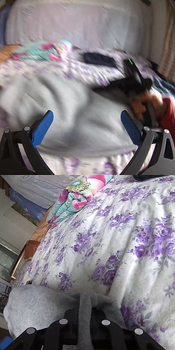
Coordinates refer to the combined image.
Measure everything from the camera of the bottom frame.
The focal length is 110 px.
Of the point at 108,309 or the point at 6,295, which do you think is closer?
the point at 108,309

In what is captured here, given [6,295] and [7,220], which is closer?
[7,220]

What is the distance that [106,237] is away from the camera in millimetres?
176

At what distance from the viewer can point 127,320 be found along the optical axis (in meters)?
0.08

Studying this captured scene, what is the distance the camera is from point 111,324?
0.07 meters

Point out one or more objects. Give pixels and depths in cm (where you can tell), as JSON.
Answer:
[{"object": "grey pants", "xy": [36, 309]}, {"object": "bed", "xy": [162, 260], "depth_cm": 8.5}, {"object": "rolled quilt", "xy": [83, 193], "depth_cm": 31.6}]

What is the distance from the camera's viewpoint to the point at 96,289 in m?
0.13

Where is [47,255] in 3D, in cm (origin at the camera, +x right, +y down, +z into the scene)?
(-15.6, -3.0, 39.5)

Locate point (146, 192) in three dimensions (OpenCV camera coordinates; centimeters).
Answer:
(12.1, -14.9, 16.0)

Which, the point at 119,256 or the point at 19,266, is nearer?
the point at 119,256

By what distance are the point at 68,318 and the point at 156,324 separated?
7.7 cm

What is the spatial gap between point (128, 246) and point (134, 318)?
0.09m

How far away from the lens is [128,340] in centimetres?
5.7

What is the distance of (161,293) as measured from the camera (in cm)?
7.2

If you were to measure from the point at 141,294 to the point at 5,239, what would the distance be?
1868 millimetres

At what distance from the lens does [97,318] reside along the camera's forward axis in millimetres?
82

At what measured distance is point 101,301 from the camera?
0.10m

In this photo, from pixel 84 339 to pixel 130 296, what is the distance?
0.190 ft
